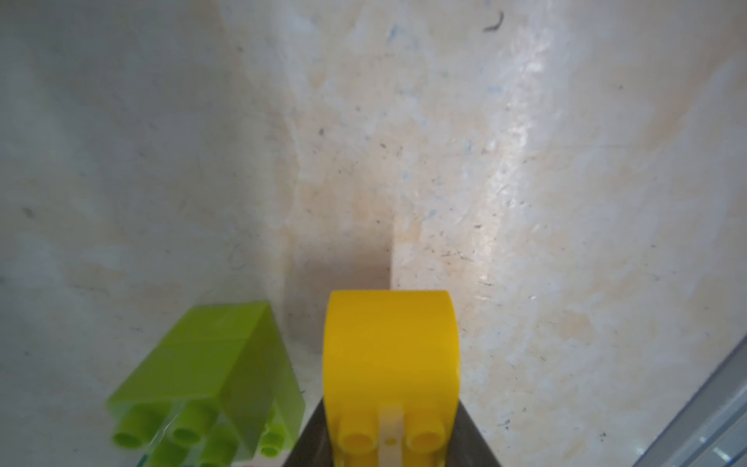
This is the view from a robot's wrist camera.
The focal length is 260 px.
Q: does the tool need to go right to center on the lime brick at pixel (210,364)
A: No.
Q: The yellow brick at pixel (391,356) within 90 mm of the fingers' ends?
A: Yes.
